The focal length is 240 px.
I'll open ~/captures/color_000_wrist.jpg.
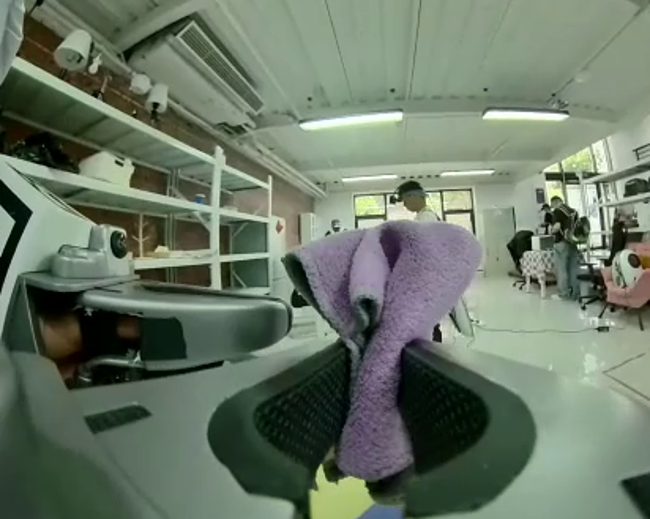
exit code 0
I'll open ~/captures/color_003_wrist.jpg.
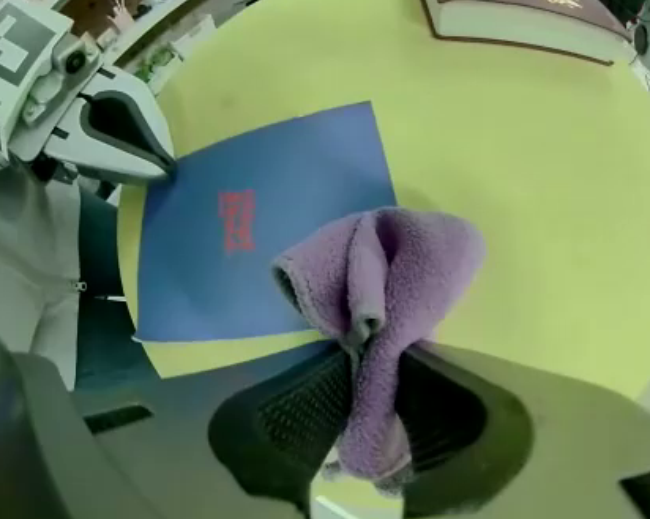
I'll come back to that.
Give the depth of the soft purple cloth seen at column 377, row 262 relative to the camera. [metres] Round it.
0.1 m.

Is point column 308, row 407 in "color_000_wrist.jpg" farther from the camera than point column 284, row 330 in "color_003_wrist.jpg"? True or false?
False.

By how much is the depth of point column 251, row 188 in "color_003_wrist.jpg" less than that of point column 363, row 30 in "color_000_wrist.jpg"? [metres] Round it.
1.4 m.

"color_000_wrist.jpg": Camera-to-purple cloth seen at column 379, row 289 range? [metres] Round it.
0.1 m.

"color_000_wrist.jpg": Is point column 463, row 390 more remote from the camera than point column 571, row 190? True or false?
False.

